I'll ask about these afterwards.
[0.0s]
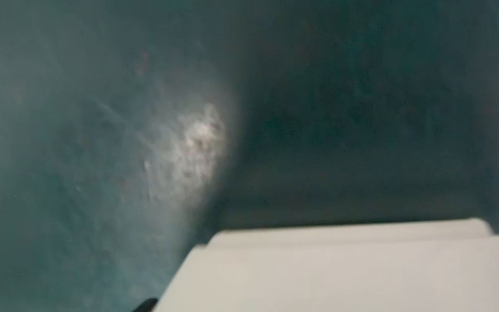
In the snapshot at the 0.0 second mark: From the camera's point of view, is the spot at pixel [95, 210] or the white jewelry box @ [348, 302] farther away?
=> spot at pixel [95, 210]
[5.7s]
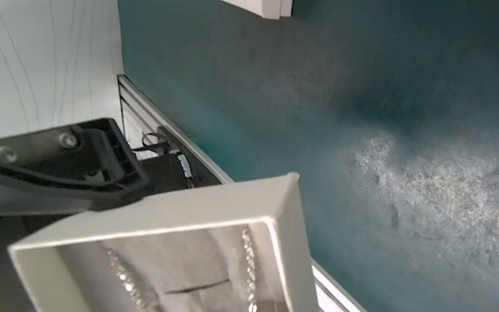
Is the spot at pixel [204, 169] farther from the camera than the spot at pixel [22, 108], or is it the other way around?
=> spot at pixel [22, 108]
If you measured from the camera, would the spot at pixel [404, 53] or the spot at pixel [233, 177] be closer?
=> spot at pixel [404, 53]
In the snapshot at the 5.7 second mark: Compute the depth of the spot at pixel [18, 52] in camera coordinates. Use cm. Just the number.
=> 61.8
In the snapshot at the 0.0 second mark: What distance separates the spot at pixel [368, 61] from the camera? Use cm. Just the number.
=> 6.7
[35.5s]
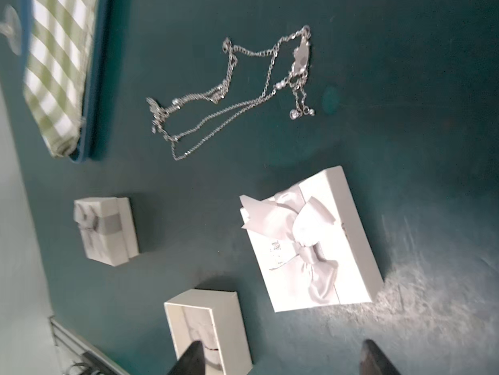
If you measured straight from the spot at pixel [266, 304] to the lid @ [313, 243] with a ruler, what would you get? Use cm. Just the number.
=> 9.3
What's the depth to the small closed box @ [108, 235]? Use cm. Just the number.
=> 33.5
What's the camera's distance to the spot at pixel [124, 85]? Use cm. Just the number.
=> 32.8
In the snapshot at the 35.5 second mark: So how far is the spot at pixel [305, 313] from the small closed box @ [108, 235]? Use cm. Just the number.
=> 25.0
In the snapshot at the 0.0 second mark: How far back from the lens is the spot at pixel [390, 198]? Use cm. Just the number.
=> 8.0
